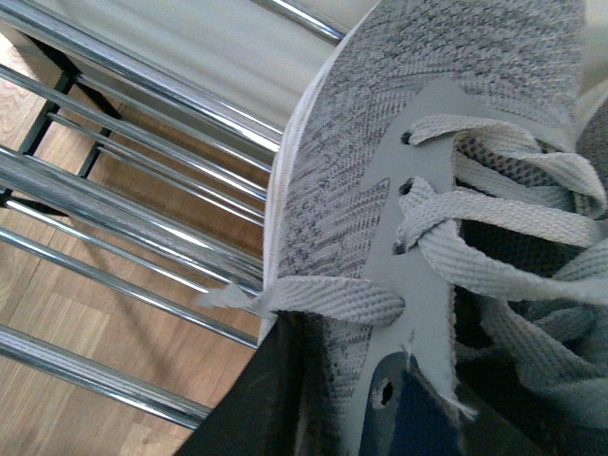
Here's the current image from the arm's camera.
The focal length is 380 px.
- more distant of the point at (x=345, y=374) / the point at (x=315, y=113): the point at (x=315, y=113)
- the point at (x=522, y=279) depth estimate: 6.4cm
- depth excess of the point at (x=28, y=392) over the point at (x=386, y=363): 60.4cm
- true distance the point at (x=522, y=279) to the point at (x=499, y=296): 0.5cm
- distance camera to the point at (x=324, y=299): 7.6cm
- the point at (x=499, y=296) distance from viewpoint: 6.5cm
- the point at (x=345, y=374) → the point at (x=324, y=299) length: 1.6cm
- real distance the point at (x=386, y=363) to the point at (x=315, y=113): 7.4cm
